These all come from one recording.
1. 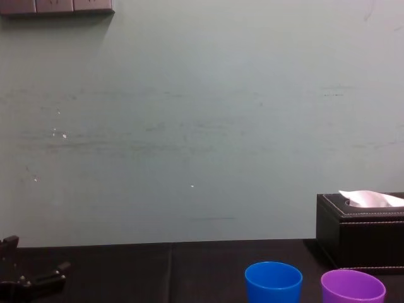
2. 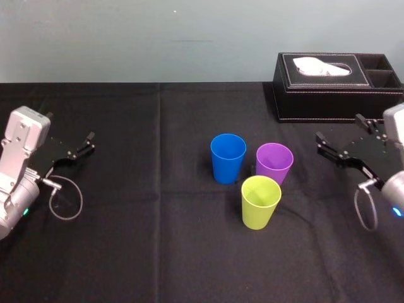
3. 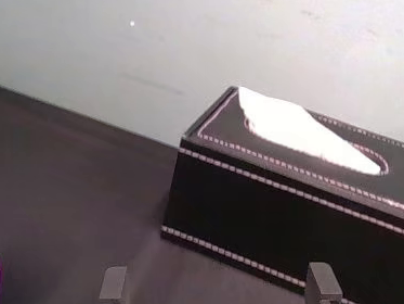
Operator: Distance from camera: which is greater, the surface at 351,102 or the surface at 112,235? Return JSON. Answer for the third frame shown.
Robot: {"estimate": "surface at 351,102"}
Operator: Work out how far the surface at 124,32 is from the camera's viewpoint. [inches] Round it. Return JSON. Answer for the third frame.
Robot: {"estimate_in": 28}
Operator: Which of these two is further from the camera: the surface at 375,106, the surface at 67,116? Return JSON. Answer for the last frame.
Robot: {"estimate": "surface at 375,106"}
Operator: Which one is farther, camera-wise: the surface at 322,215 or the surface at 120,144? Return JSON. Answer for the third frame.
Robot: {"estimate": "surface at 120,144"}
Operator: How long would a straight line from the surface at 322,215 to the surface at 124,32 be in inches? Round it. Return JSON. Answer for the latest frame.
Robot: {"estimate_in": 21}
